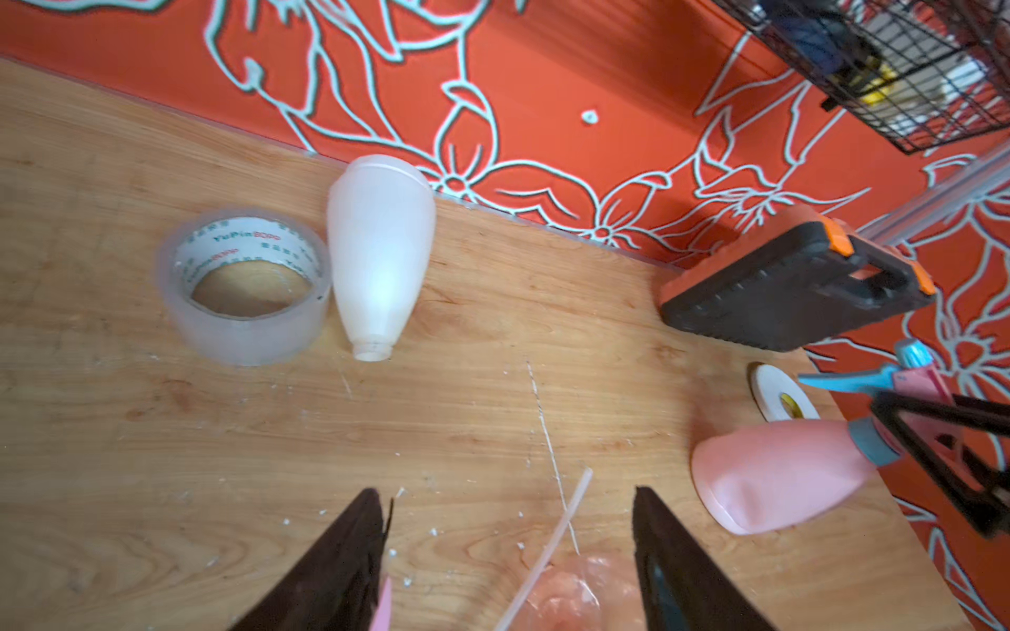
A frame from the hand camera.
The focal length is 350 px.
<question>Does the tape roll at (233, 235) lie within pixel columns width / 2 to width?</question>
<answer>No.</answer>
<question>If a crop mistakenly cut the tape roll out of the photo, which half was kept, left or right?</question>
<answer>Right.</answer>
